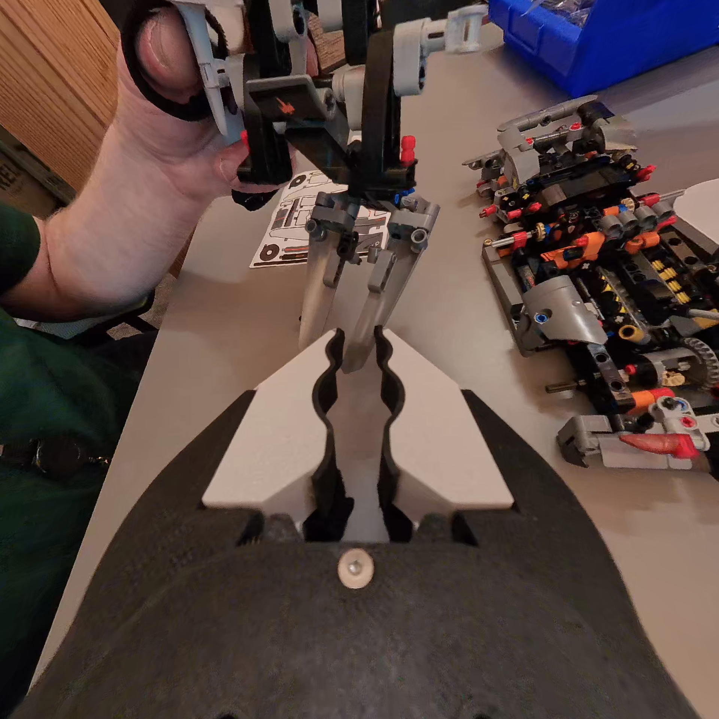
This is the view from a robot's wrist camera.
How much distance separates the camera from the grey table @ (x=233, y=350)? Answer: 27.9 centimetres.
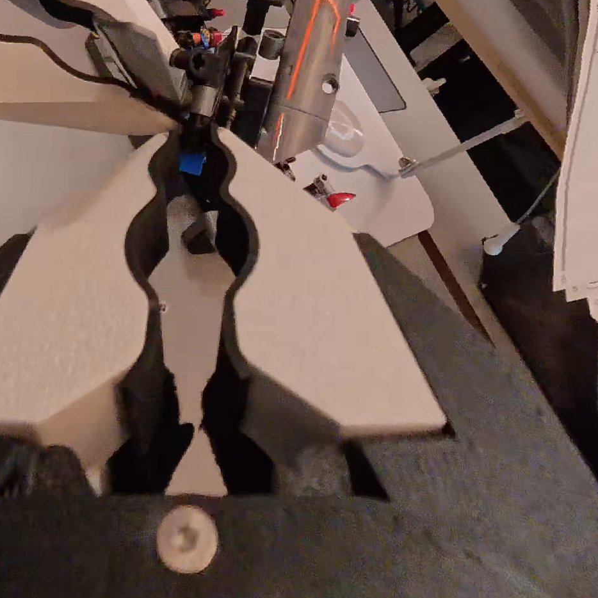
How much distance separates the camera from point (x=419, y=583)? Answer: 5.7 centimetres.
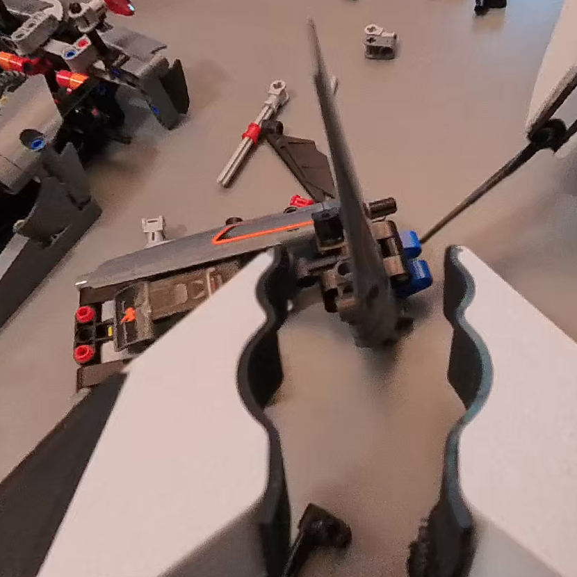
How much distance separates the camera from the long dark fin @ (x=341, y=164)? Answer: 12.3 centimetres.
